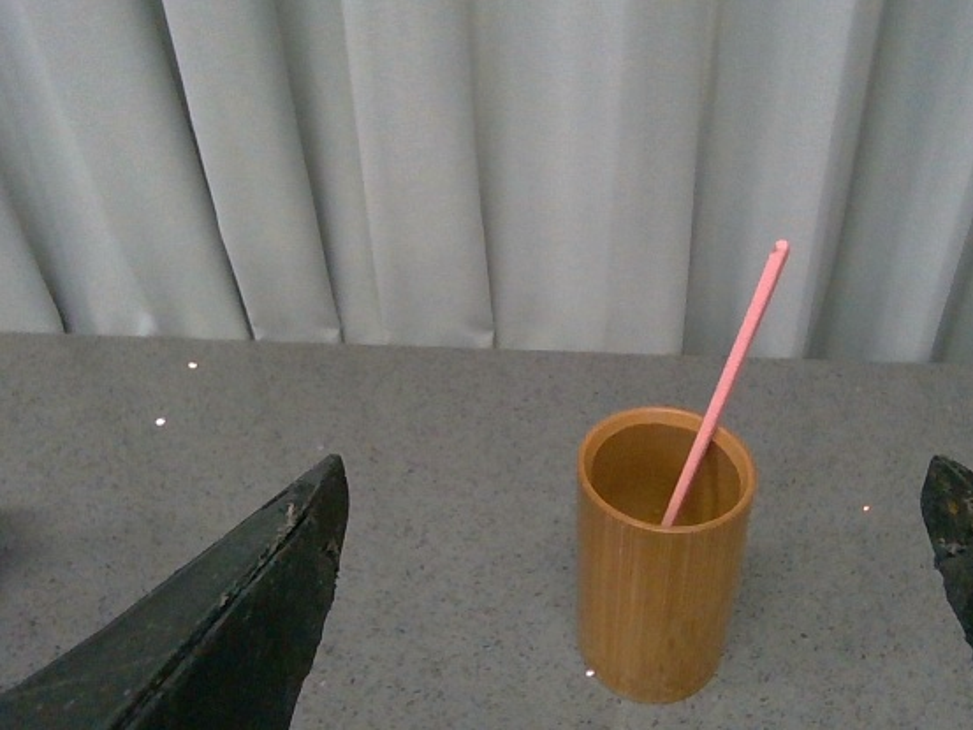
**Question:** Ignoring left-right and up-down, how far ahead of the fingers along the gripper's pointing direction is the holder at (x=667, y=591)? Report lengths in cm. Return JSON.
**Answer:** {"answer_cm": 13.2}

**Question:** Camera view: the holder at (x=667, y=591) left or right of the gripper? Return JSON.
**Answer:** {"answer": "right"}

